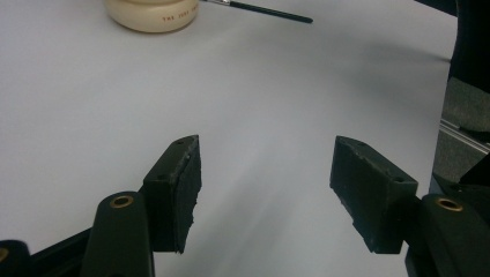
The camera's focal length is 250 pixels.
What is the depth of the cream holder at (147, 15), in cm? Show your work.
Physical size ≈ 8.7 cm
Opposite edges: (111, 16), (194, 16)
Apparent size = 194 − 111 = 83 px
Distance from the camera = focal length × physical size ÷ apparent size = 250 × 8.7 ÷ 83 = 26.2 cm
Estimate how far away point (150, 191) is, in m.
0.068
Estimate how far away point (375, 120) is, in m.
0.250
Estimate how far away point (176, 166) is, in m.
0.076
